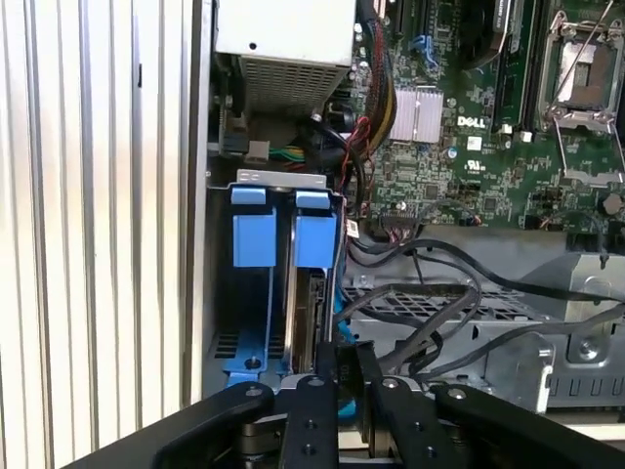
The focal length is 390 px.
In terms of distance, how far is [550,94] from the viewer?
0.34 m

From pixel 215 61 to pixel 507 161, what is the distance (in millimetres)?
282

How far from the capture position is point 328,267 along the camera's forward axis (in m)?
0.20

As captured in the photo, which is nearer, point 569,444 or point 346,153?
point 569,444

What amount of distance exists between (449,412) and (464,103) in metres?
0.31

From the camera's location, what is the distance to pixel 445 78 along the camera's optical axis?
0.33 metres

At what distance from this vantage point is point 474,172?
0.35 meters

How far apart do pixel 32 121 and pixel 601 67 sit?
0.49 m

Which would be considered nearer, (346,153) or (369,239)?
(346,153)

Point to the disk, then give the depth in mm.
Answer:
(312,308), 207 mm

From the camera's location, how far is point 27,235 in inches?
12.33

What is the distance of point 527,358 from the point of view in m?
0.24

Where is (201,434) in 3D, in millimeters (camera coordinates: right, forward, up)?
(-26, 89, -45)

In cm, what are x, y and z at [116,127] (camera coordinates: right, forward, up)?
(-16.0, 31.5, 9.2)

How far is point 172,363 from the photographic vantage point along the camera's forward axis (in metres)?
0.34

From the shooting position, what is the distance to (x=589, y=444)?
0.08m

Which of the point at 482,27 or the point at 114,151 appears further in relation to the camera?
the point at 114,151

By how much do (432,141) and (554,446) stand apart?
28.7cm
